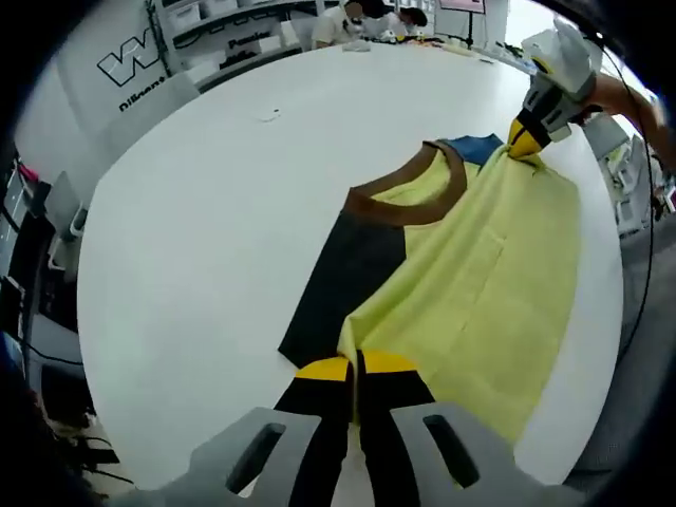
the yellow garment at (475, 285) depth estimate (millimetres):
131
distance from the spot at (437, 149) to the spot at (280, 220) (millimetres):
179
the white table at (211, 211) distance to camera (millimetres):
195
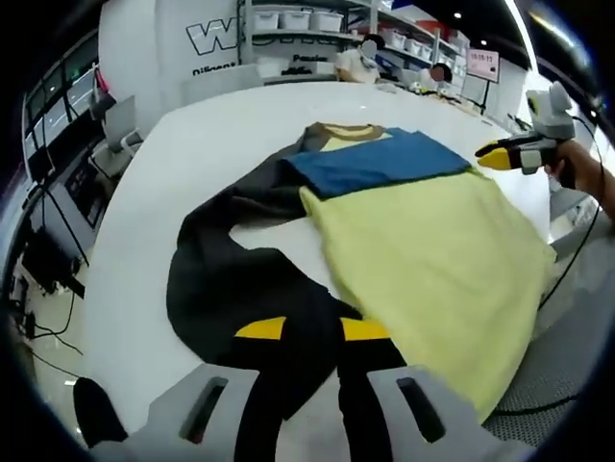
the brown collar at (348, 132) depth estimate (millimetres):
326
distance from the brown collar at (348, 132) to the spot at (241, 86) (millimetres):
897
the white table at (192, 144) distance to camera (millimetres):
320
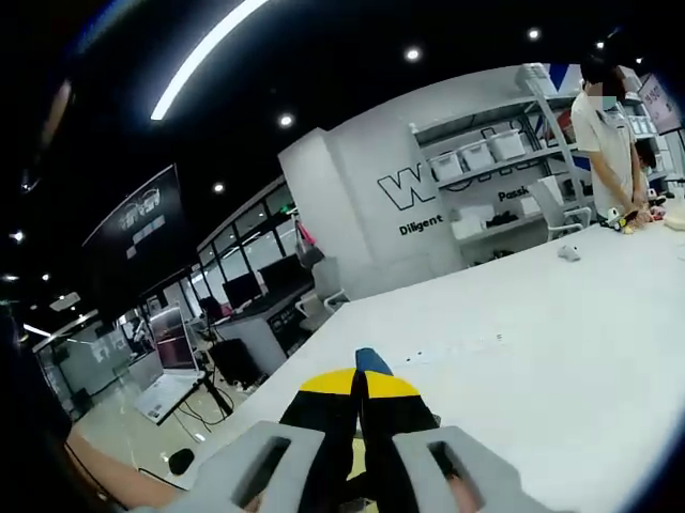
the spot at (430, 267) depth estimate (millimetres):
1140
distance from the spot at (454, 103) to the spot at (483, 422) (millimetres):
2974
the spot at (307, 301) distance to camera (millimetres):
2403
